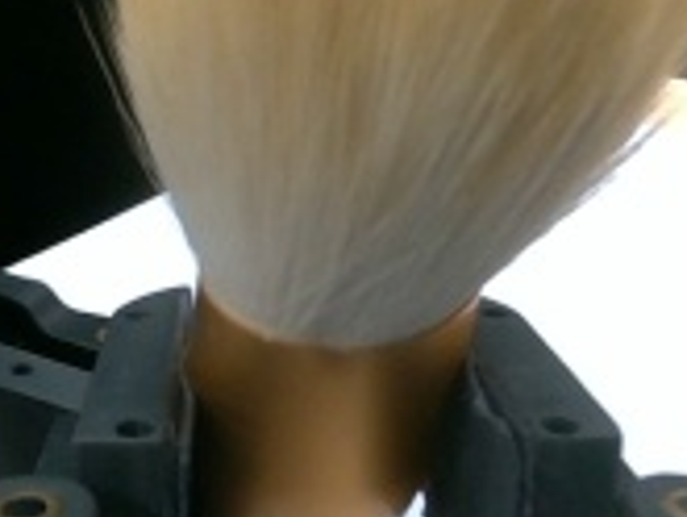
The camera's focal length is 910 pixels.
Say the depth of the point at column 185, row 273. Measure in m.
~0.438 m

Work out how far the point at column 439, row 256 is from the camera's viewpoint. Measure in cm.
~7.2 cm

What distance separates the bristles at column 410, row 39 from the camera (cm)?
~5.9 cm

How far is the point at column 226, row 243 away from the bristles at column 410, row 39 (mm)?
~23 mm

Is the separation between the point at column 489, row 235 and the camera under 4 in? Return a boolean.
true

